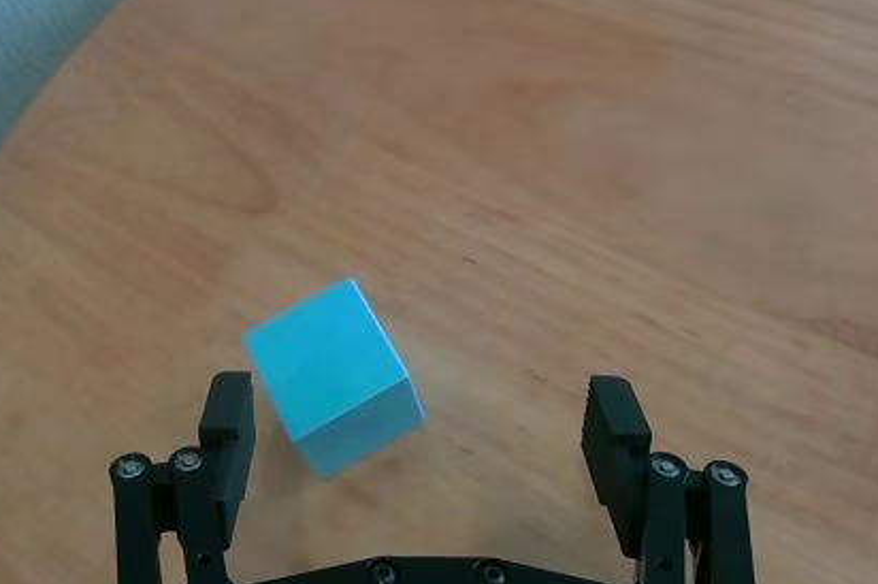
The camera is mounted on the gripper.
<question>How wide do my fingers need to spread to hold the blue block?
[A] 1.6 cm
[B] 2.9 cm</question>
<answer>B</answer>
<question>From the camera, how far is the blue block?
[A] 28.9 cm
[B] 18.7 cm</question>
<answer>B</answer>
